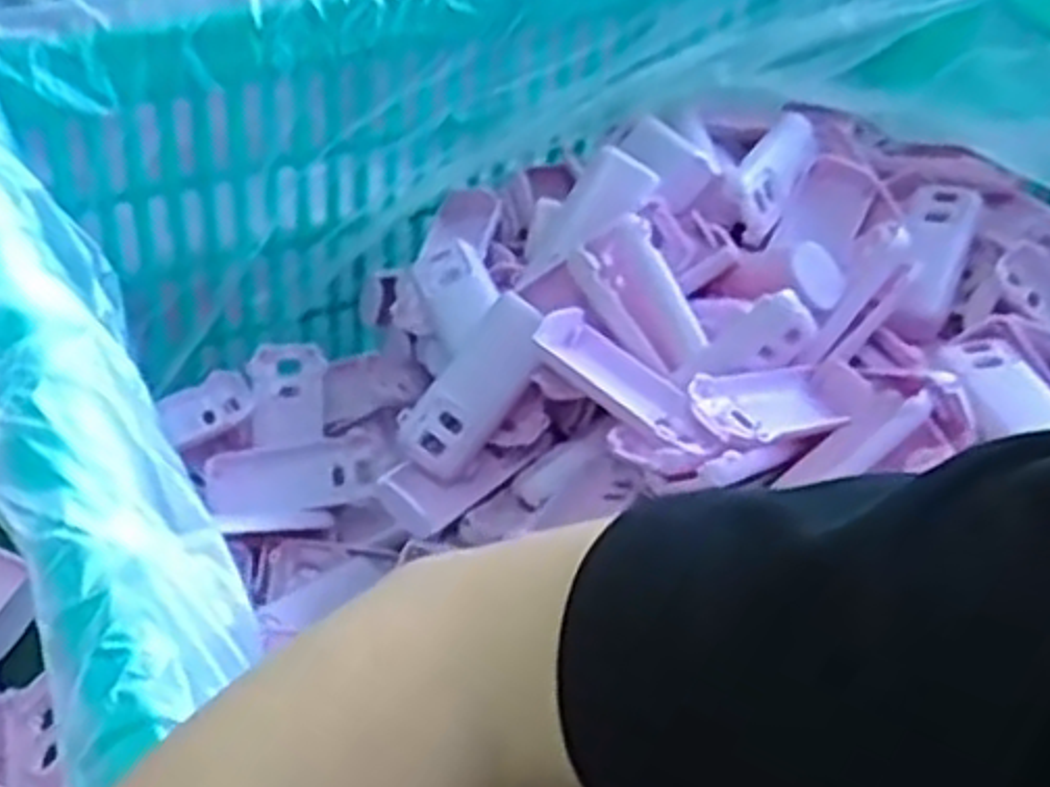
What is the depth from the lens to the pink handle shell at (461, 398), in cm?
68.0
